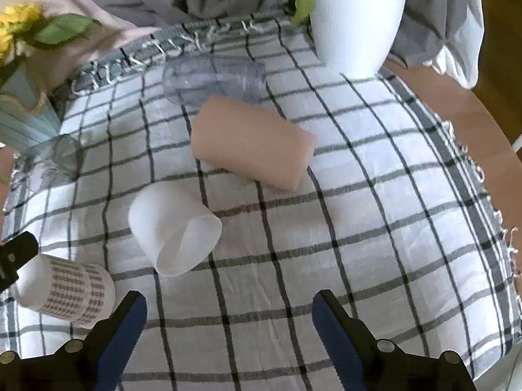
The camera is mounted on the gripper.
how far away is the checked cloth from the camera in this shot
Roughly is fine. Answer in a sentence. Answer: From the lens, the checked cloth is about 218 mm away.
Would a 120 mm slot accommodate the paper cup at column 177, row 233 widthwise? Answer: Yes
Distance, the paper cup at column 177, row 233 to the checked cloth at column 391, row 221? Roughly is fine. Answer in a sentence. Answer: The straight-line distance between the paper cup at column 177, row 233 and the checked cloth at column 391, row 221 is 200 mm.
